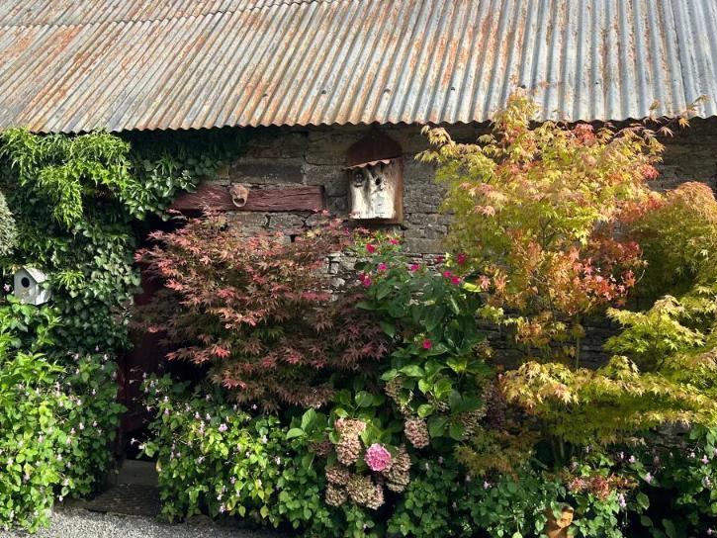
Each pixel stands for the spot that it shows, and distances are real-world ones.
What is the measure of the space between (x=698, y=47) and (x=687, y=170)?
3.75 feet

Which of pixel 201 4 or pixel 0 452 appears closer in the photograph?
pixel 0 452

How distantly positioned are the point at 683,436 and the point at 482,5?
14.3 ft

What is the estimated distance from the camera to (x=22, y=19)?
8876mm

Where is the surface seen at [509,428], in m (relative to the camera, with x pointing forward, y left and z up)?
(5.25, -0.98, -1.04)

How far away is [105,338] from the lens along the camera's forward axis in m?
6.46

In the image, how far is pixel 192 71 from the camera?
7.28 m

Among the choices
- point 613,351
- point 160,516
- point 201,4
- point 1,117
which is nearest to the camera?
point 613,351

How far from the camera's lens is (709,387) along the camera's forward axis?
179 inches

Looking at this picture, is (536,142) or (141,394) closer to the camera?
(536,142)

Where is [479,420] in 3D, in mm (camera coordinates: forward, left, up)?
(5095, -760, -966)

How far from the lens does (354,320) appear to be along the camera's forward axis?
5433 millimetres

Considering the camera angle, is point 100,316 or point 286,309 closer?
point 286,309

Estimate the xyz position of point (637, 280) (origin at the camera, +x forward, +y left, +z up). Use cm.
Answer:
(518, -178, -6)

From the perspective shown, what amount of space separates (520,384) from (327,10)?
201 inches

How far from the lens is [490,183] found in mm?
4872

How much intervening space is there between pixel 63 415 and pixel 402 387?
270 cm

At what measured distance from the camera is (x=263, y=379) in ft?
17.7

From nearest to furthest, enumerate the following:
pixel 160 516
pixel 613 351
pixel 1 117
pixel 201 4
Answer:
pixel 613 351 → pixel 160 516 → pixel 1 117 → pixel 201 4

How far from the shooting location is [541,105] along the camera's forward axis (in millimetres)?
6256

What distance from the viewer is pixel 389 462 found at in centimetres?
494

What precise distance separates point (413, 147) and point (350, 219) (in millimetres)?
812

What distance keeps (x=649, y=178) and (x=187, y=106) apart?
3.86 meters
